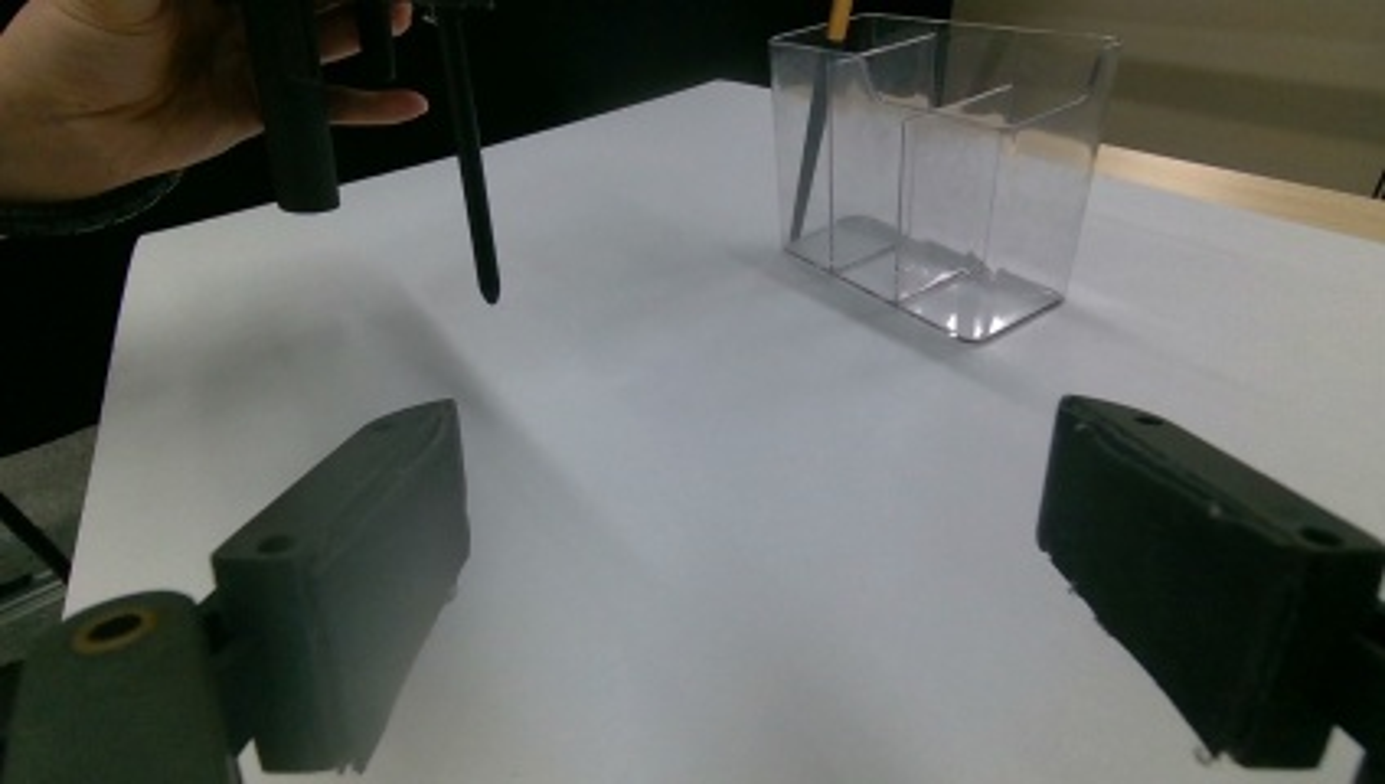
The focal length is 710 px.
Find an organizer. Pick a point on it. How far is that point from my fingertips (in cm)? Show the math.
Where the fingertips would meet: pixel (747, 432), depth: about 11.2 cm
Organizer: pixel (939, 115), depth: about 24.0 cm
Ahead = object depth - fingertip depth = 24.0 - 11.2 = 12.8 cm
Right of the fingertips: about 7.5 cm
Down from the fingertips: about -10.0 cm
Total distance = sqrt(ahead^2 + right^2 + down^2) = sqrt(12.8^2 + 7.5^2 + (-10.0)^2) = 17.9 cm
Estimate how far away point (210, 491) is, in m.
0.264
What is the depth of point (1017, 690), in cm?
16.2
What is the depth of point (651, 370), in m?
0.289
